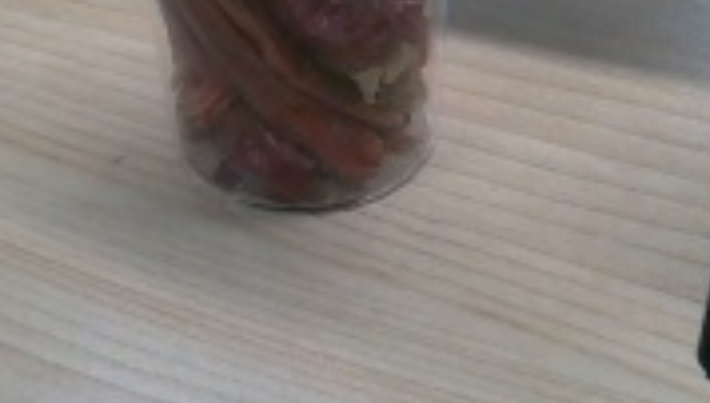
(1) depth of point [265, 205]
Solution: 19.1 cm
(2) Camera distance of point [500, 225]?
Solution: 18.9 cm
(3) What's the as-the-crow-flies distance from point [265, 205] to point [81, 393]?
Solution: 5.8 cm
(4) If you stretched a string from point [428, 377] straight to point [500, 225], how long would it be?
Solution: 4.3 cm
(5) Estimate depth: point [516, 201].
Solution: 19.4 cm
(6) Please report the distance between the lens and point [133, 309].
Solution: 17.0 cm
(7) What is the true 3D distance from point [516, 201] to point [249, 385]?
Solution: 7.3 cm
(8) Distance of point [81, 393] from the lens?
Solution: 15.5 cm
